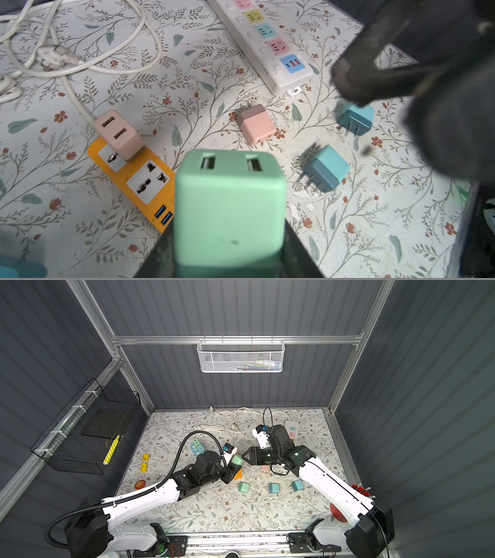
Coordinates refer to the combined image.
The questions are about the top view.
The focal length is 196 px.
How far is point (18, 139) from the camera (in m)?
0.25
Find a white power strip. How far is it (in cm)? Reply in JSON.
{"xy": [255, 28], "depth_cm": 37.2}
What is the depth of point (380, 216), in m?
0.26
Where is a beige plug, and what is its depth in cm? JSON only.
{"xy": [118, 133], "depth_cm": 19.6}
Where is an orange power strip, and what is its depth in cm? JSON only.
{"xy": [141, 178], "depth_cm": 21.9}
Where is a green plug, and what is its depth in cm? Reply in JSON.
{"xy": [228, 203], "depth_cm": 6.6}
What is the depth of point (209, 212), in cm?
6.7
